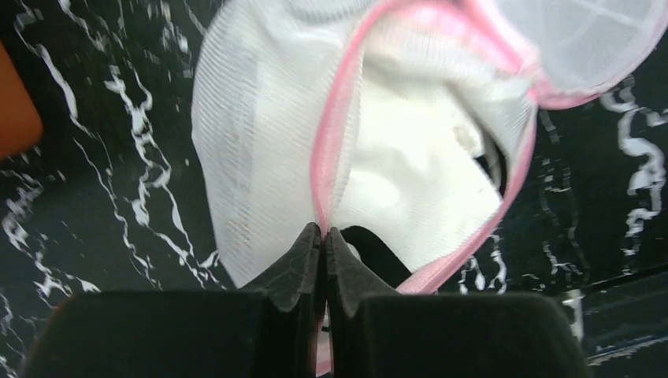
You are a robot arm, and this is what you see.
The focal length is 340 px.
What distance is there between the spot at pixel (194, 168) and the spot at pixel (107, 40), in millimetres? About 102 millimetres apart.
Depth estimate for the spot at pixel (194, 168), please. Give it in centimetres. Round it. Roughly 25 centimetres.
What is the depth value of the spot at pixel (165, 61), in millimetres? I'd say 232 millimetres.
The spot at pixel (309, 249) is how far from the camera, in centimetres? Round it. Depth: 11 centimetres.
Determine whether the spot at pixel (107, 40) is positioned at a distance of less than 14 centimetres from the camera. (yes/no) No
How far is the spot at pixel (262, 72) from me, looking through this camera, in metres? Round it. Around 0.16 metres.
